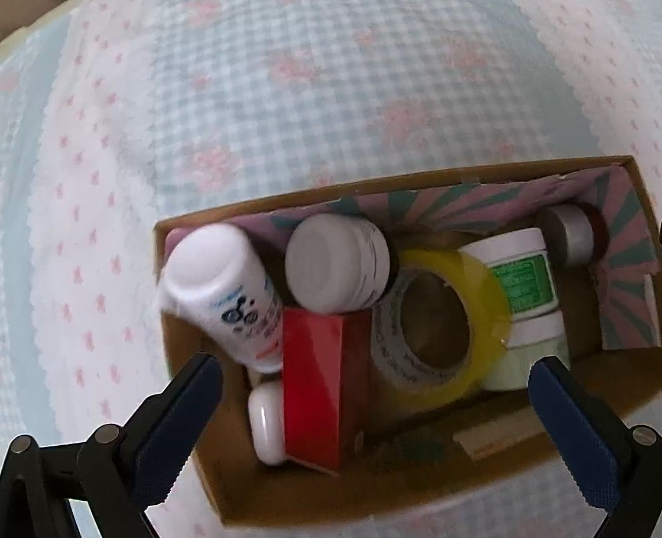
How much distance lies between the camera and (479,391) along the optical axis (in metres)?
0.243

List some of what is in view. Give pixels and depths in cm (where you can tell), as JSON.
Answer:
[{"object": "red box", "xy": [321, 389], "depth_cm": 20.4}, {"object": "silver-and-red jar", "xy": [571, 240], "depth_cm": 22.1}, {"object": "green label", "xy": [522, 285], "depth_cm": 20.4}, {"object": "white bottle", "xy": [220, 292], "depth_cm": 16.9}, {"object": "pale green jar", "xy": [525, 366]}, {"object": "grey-capped jar", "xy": [333, 265], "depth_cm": 19.1}]

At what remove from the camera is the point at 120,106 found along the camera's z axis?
11.88 inches

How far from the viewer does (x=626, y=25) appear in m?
0.318

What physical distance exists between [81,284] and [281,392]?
0.210 meters

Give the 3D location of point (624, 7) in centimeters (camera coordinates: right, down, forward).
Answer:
(45.8, -43.1, 32.5)

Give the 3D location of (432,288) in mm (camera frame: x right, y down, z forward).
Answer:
(74, 14, 259)

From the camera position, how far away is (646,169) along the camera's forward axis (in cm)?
27.8

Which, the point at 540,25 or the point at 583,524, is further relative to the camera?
the point at 540,25

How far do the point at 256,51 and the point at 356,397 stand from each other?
0.318 metres

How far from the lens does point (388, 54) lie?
302 mm

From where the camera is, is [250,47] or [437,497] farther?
[250,47]

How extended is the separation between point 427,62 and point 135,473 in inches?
14.32

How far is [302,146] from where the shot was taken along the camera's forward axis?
11.28 inches

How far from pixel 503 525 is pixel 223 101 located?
0.445 meters

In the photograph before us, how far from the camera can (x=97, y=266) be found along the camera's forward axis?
276 millimetres

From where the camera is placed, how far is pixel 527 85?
0.295m

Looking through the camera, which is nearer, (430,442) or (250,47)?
(430,442)
